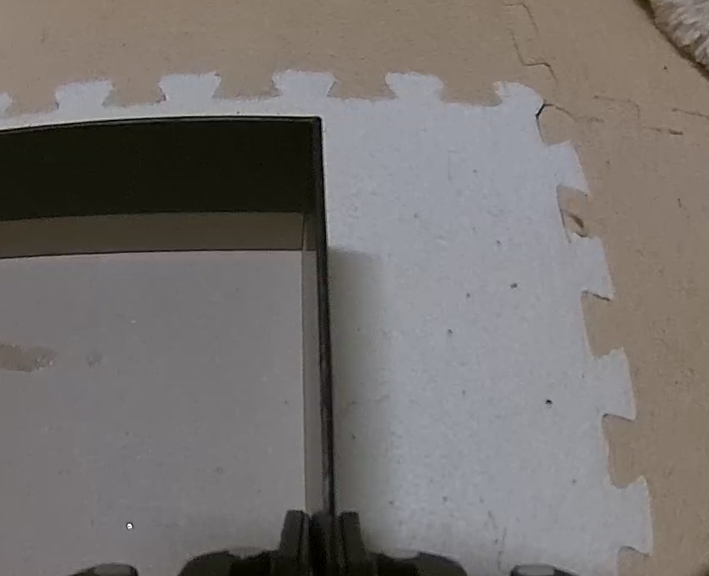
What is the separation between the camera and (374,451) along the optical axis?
0.189 m

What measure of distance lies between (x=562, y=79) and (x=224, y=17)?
0.159 m

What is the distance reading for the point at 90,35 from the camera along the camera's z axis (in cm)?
25.6

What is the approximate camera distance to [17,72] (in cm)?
24.4

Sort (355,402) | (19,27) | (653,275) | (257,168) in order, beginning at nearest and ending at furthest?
(257,168) < (355,402) < (653,275) < (19,27)

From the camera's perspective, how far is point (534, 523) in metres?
0.184

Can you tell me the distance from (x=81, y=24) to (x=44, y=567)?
240mm

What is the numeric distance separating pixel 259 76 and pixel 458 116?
84 millimetres

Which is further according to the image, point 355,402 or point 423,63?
point 423,63

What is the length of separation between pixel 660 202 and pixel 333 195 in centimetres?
14.3

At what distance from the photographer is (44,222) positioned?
181 mm

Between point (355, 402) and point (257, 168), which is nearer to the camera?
point (257, 168)

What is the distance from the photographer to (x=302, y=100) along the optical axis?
0.809 feet

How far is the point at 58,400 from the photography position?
0.181 metres

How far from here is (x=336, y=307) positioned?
20.8 centimetres

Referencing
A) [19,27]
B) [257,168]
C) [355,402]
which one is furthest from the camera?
[19,27]

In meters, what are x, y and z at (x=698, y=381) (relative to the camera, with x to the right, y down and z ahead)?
(0.135, 0.032, 0.213)

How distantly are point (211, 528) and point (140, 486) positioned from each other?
0.026 meters

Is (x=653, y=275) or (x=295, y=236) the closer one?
(x=295, y=236)

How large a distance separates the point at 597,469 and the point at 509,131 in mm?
141

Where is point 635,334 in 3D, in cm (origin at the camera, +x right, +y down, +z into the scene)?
(10.7, 1.5, 21.8)

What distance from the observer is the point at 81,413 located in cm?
18.0

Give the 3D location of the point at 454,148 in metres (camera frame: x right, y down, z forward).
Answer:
(0.040, -0.057, 0.244)
